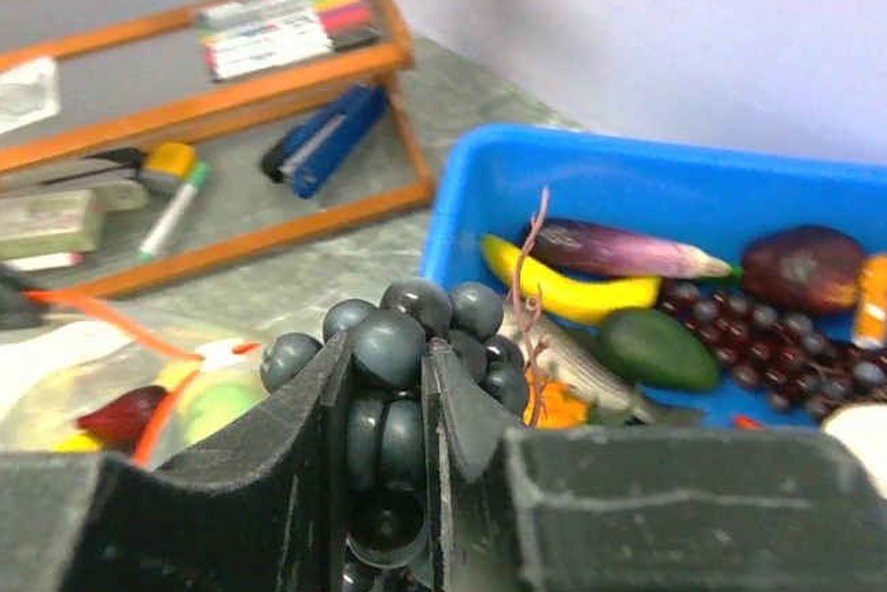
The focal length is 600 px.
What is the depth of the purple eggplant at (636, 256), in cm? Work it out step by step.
Actual span ≈ 15.8 cm
Edge pixels: (535, 238), (730, 273)
Span in pixels = √((730 - 535)² + (273 - 238)²) = 198 px
Depth = focal length × actual span / span in pixels = 600 × 15.8 / 198 = 47.9 cm
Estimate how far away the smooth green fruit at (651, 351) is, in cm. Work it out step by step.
Actual span ≈ 9.4 cm
Edge pixels: (603, 322), (713, 388)
Span in pixels = √((713 - 603)² + (388 - 322)²) = 128 px
Depth = focal length × actual span / span in pixels = 600 × 9.4 / 128 = 44.1 cm
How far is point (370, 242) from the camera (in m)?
0.587
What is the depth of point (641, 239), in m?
0.489
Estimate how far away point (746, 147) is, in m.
0.530
